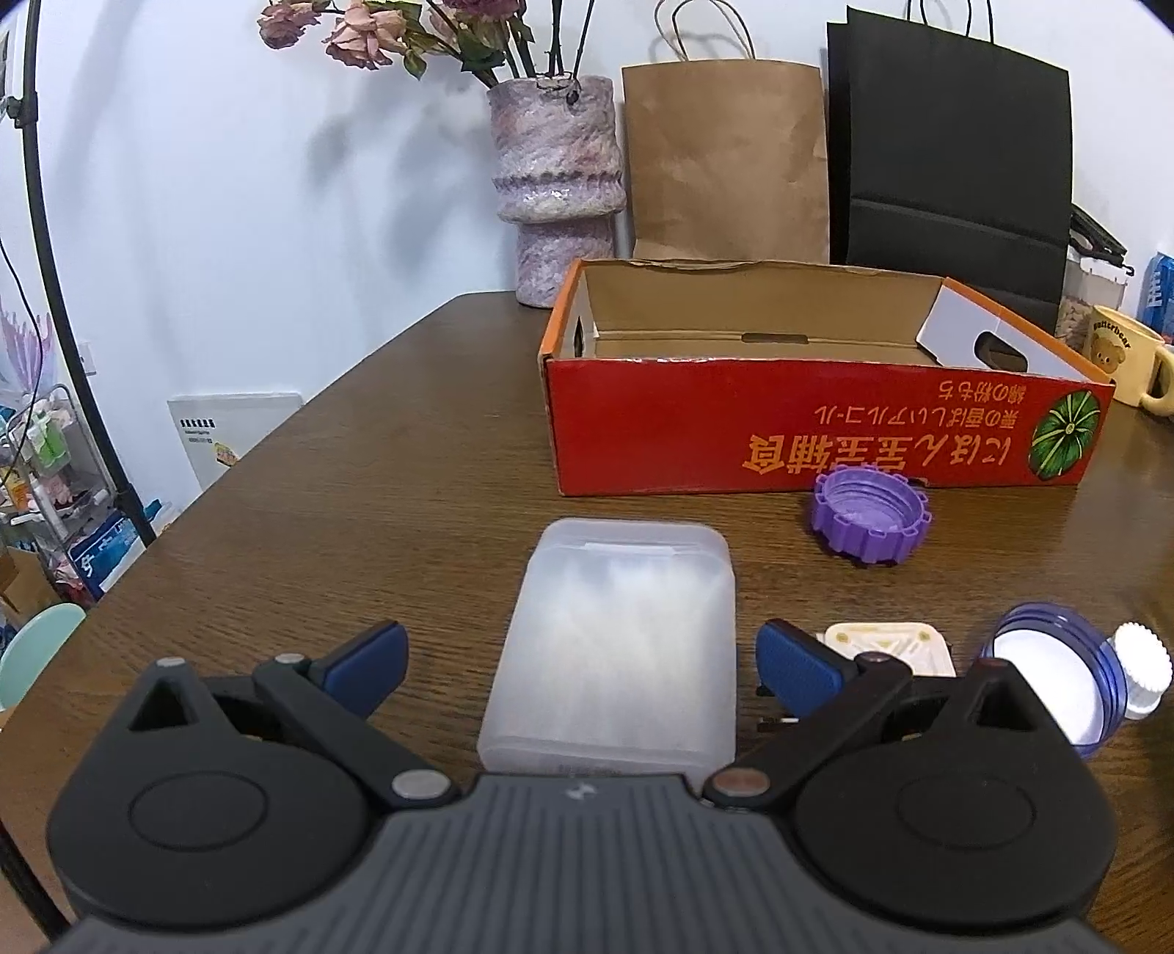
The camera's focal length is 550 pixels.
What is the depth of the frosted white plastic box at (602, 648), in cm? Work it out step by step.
Actual size ≈ 6.2 cm
Edge pixels: (505, 640), (735, 659)
Size in the image = √((735 - 505)² + (659 - 640)²) = 231 px
Depth = focal length · actual size / size in the image = 550 · 6.2 / 231 = 14.8 cm
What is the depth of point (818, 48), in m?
0.403
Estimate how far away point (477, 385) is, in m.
0.389
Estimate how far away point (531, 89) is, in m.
0.401
